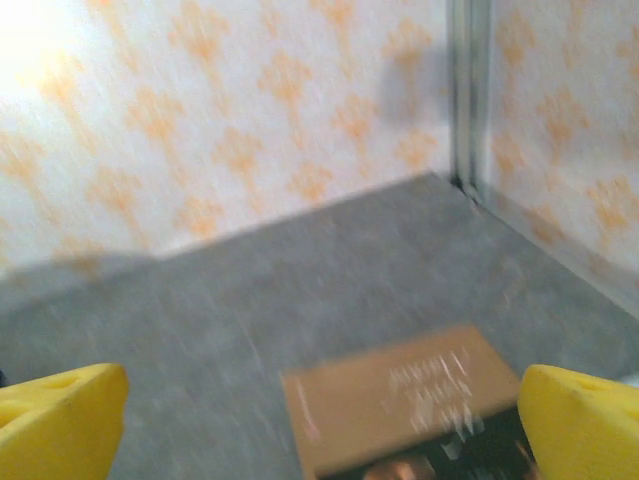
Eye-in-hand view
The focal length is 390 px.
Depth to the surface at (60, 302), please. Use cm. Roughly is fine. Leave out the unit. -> 44
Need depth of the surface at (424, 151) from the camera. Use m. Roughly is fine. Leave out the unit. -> 0.51
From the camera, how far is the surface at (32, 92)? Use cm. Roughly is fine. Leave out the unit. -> 36
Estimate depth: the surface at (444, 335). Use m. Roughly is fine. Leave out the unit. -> 0.28
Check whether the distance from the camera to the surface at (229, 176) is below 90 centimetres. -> Yes.
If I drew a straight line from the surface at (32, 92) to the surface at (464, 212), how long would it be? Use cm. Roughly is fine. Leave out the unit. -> 45
